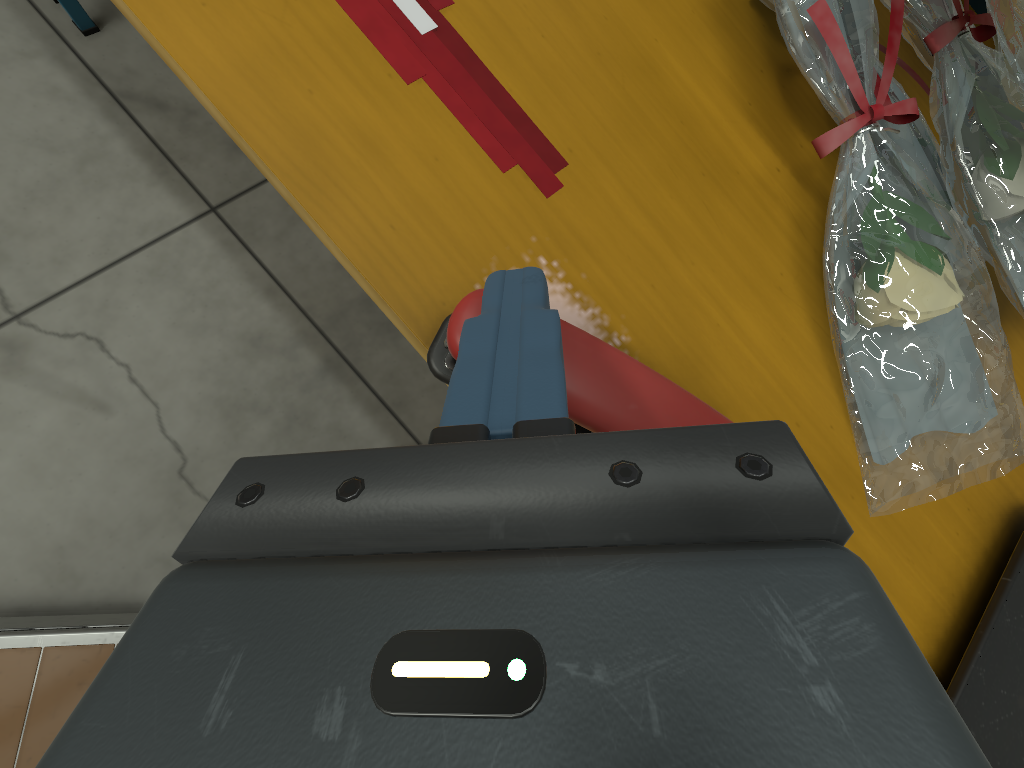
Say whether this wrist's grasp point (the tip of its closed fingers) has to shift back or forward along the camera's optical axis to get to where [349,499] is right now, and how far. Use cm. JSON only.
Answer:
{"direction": "back", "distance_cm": 8.5}

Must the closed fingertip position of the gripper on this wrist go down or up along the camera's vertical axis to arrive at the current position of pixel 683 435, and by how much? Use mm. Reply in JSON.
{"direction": "down", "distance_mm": 37}

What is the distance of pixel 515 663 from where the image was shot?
44mm

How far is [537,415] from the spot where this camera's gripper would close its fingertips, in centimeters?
7.4

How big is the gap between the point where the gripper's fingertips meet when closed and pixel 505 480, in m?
0.098

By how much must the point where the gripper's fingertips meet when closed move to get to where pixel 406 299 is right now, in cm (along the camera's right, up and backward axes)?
(-5.5, 1.3, -5.4)

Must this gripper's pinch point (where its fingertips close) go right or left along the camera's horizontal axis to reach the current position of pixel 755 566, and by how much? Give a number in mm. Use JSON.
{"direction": "right", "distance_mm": 25}

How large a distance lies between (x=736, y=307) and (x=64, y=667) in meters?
0.983

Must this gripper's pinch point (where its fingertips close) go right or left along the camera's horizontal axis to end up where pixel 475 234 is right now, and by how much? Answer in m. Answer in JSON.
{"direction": "left", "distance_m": 0.022}

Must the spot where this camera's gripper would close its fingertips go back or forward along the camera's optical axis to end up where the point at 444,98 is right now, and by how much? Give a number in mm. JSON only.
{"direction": "forward", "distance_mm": 79}

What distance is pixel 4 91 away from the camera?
0.847 m

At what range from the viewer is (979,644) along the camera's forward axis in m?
0.232

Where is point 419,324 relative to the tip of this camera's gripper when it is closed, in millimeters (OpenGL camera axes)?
(-49, 0, -54)

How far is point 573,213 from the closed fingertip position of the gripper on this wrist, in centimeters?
11.5

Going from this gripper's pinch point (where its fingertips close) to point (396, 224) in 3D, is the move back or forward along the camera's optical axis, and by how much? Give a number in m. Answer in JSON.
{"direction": "forward", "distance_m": 0.060}

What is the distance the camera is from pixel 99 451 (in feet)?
2.556

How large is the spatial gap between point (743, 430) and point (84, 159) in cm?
130.5

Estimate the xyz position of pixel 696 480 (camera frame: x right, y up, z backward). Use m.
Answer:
(0.026, -0.014, -0.059)

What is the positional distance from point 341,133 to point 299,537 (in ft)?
0.722

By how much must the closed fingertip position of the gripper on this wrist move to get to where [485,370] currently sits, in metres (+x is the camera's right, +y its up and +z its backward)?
(-0.009, -0.026, 0.051)
